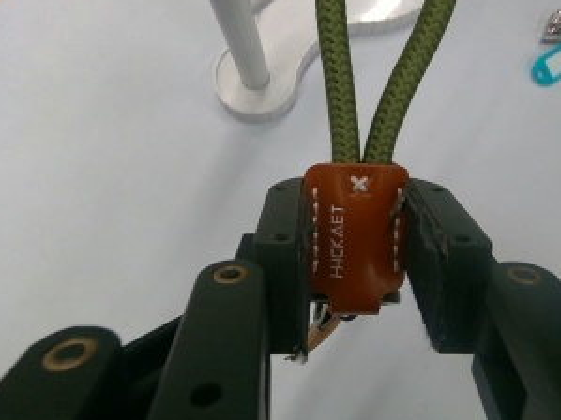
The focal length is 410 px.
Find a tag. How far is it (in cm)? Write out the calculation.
Location: (355, 190)
Edges: (356, 164), (356, 314)
Size in pixels = 314 - 164 = 150 px
Physical size: about 3.5 cm
Distance from the camera = focal length * physical size / size in pixels = 410 * 3.5 / 150 = 9.6 cm
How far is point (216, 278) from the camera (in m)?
0.07
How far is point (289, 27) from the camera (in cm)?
29.4
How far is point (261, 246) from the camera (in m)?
0.08
